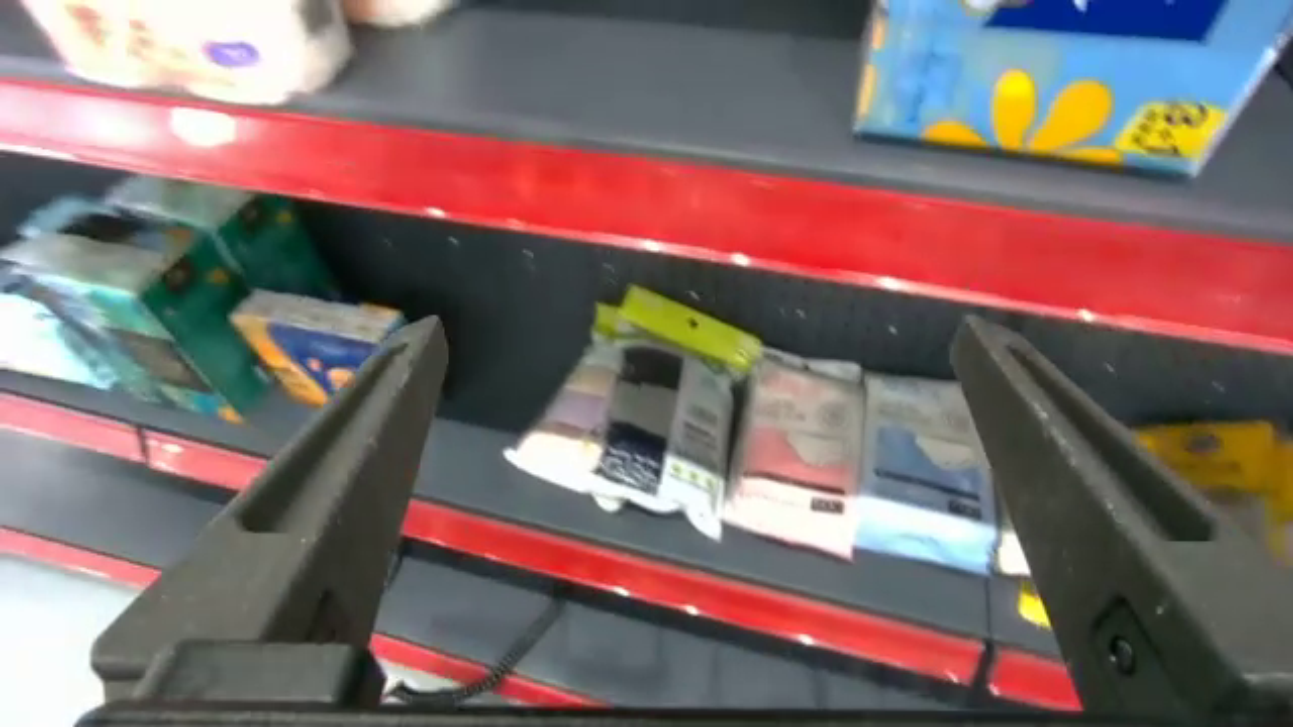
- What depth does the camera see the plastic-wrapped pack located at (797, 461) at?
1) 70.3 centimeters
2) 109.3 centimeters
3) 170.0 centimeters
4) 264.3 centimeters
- 1)
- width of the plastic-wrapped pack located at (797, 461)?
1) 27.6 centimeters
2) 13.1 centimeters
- 2)
